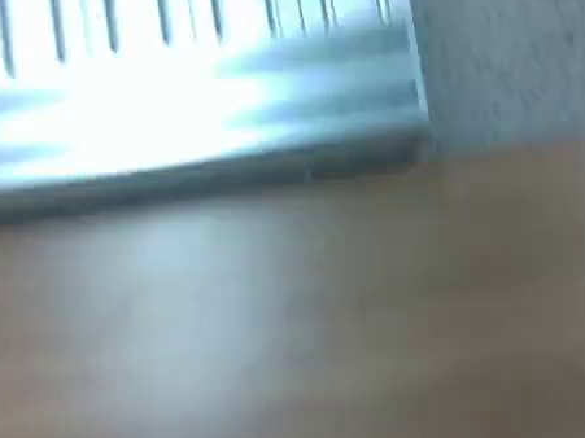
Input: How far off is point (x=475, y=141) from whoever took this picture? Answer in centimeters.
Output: 125.8 centimeters
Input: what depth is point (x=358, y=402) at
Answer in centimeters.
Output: 46.3 centimeters
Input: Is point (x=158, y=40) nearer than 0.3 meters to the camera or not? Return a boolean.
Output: false
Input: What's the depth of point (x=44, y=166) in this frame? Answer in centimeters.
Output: 43.6 centimeters
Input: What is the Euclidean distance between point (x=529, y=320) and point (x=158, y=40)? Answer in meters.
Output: 0.267 meters
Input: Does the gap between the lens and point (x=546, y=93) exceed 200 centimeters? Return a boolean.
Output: false
